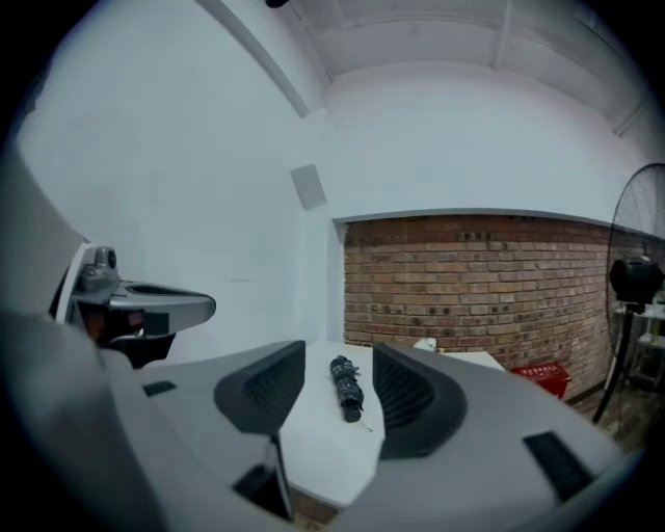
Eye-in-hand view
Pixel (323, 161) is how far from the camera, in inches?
The camera is 31.0 inches from pixel (323, 161).
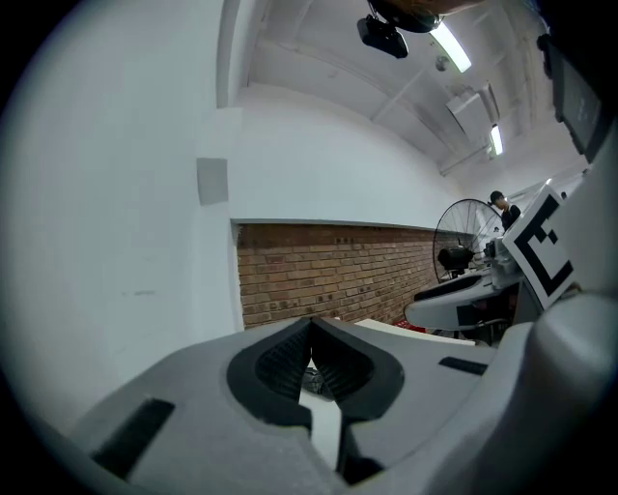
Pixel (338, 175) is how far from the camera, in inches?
The camera is 43.6 inches from pixel (338, 175).
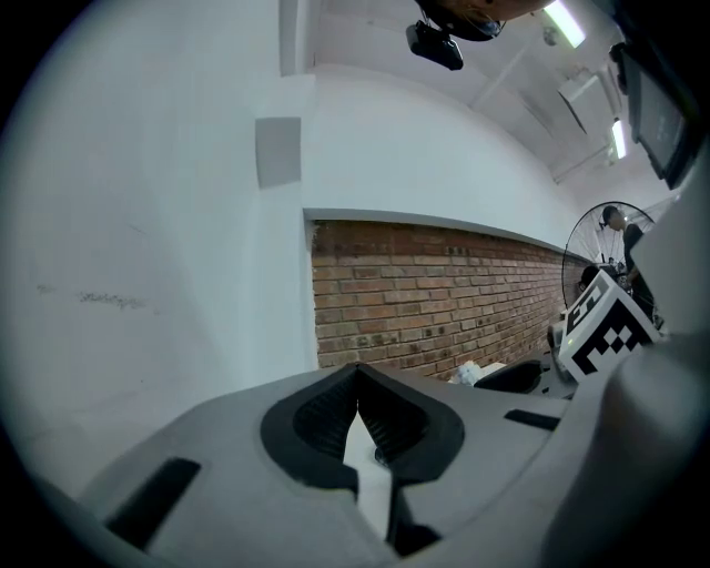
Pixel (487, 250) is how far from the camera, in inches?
The camera is 37.0 inches from pixel (487, 250).
